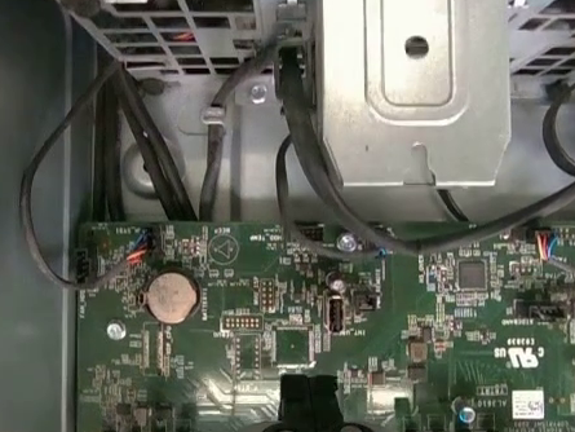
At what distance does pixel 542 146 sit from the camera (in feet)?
0.74

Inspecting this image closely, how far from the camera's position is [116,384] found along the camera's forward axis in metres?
0.21

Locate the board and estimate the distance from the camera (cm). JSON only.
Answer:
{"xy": [256, 270], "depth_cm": 21.1}

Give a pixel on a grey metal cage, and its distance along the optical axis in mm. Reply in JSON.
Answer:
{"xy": [424, 76], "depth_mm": 130}

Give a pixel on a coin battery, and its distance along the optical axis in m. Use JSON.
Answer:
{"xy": [173, 295], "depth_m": 0.204}

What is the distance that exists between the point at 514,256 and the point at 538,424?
0.07 meters

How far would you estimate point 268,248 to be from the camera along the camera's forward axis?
211 mm

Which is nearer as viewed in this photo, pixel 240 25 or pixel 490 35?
pixel 490 35

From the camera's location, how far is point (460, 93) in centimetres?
13.1

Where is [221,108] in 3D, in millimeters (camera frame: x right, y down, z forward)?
(-29, -47, 222)

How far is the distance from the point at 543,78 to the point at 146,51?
16.7 centimetres

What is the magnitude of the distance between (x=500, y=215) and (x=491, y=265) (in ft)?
0.09

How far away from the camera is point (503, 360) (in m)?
0.21

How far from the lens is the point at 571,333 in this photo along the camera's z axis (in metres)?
0.21

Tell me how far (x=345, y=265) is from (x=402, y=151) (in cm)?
8.9

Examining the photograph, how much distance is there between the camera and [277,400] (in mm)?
210

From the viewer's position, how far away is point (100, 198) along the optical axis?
0.724 feet

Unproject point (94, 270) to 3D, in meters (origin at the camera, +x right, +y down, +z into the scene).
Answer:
(-0.079, 0.022, 0.209)

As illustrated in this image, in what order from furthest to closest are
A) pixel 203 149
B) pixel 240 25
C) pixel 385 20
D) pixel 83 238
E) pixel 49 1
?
pixel 203 149 → pixel 83 238 → pixel 49 1 → pixel 240 25 → pixel 385 20

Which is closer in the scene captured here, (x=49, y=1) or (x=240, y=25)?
(x=240, y=25)
